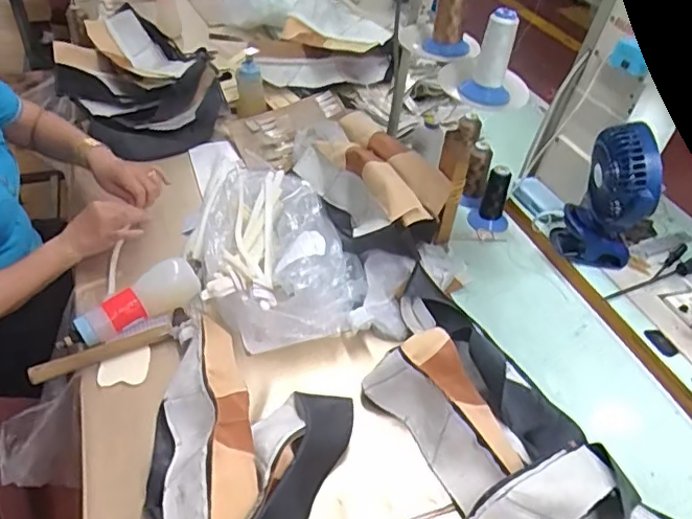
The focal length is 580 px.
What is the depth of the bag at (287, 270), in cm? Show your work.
Edges: (272, 170), (272, 350)
Actual size parallel to the image plane ≈ 28.5 cm
Apparent size = 350 - 170 = 180 px
Depth = focal length · actual size / apparent size = 580 · 28.5 / 180 = 91.8 cm
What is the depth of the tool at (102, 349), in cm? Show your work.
Edges: (32, 382), (188, 320)
Actual size parallel to the image plane ≈ 23.4 cm
Apparent size = √((188 - 32)² + (382 - 320)²) = 168 px
Depth = focal length · actual size / apparent size = 580 · 23.4 / 168 = 80.8 cm
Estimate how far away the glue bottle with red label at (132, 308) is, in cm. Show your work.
Edges: (67, 344), (189, 263)
Actual size parallel to the image plane ≈ 21.0 cm
Apparent size = √((189 - 67)² + (344 - 263)²) = 146 px
Depth = focal length · actual size / apparent size = 580 · 21.0 / 146 = 83.4 cm
